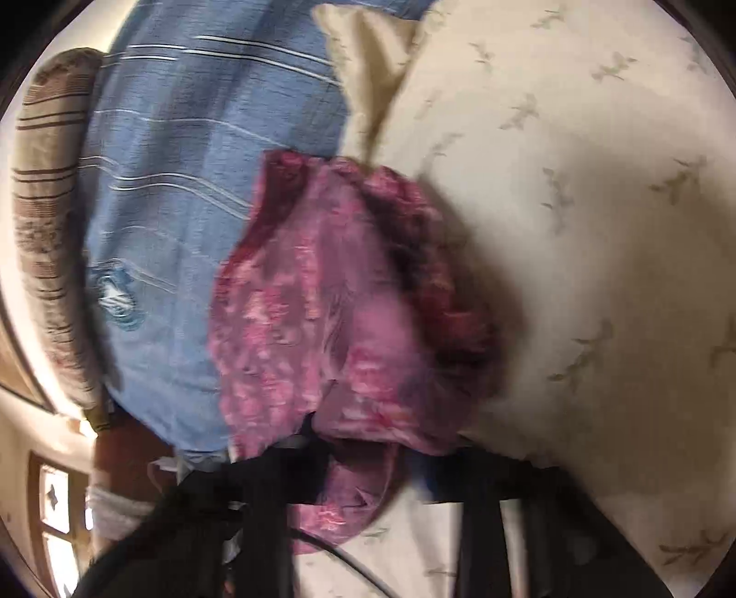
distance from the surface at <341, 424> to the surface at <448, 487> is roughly four centimetres
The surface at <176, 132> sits twenty-three centimetres from the camera.
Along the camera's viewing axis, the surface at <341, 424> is nine centimetres out.
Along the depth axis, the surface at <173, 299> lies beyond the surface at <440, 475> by thirty-two centimetres.
